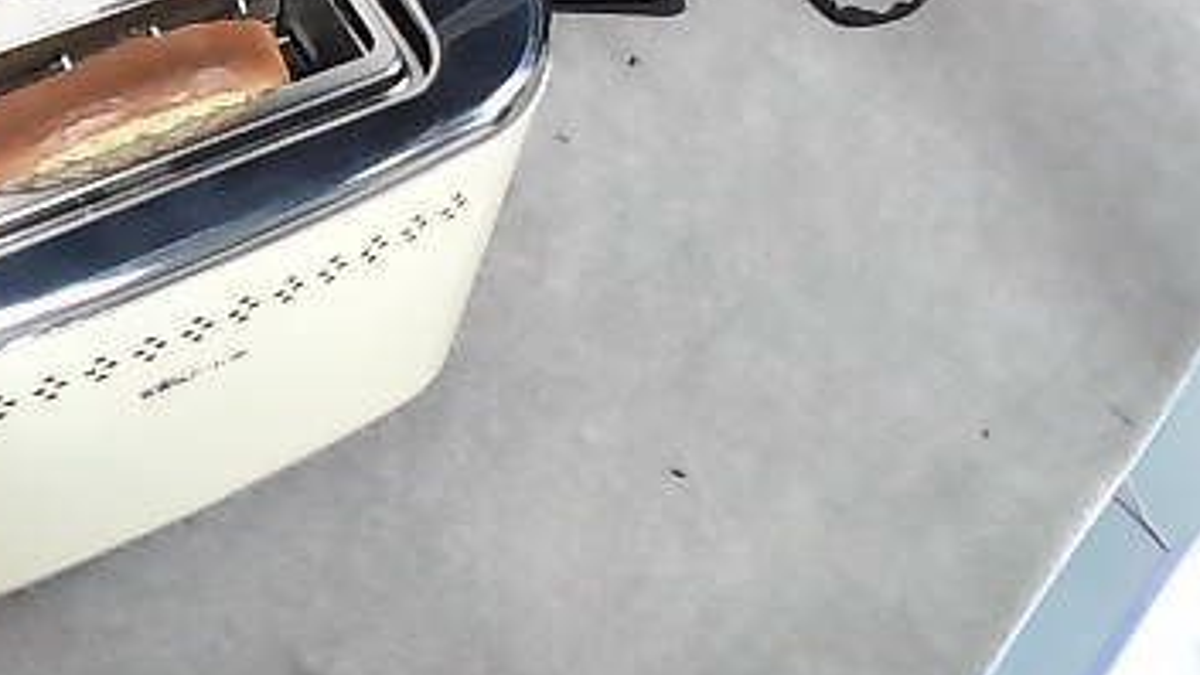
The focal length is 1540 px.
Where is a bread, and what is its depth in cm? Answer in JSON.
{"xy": [151, 93], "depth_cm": 35.9}
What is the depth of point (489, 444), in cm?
56.0
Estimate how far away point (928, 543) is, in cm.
57.1
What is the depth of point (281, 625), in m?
0.52
